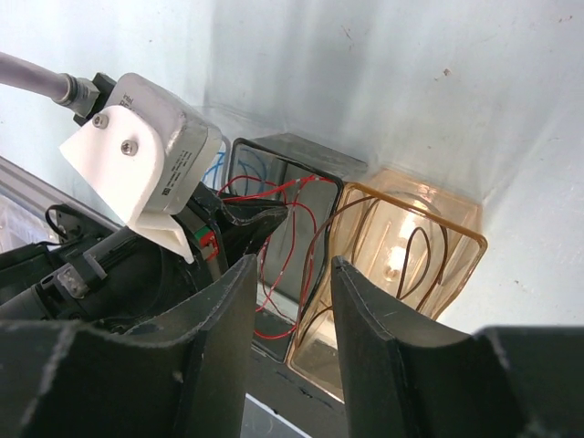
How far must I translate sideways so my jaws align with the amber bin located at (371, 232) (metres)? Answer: Right: 0.060 m.
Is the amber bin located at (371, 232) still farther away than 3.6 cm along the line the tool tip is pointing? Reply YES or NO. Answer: YES.
